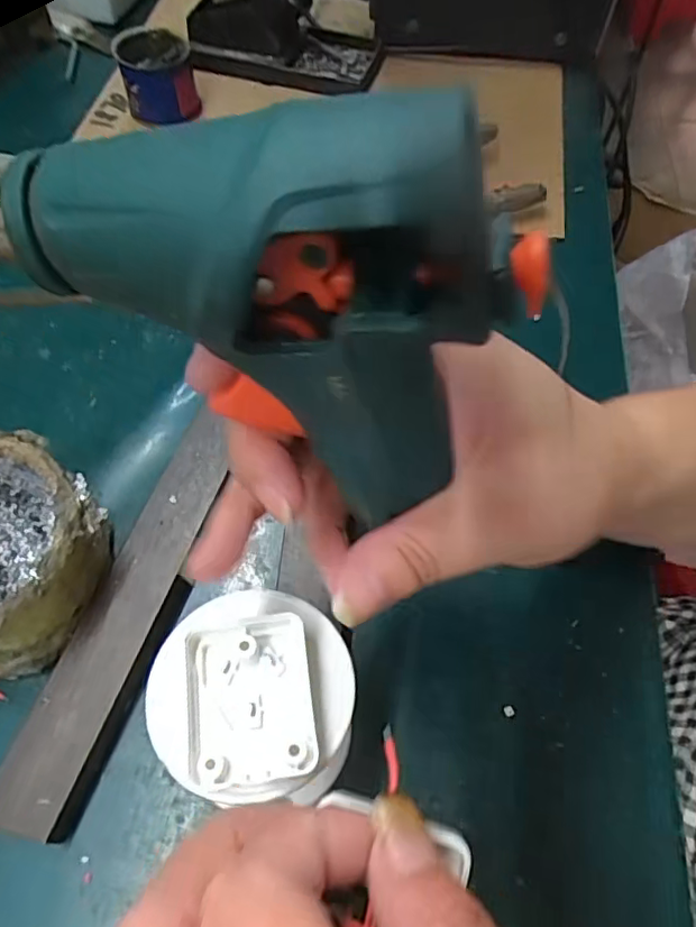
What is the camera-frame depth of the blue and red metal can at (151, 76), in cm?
44.5
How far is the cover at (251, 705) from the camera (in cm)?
19.4
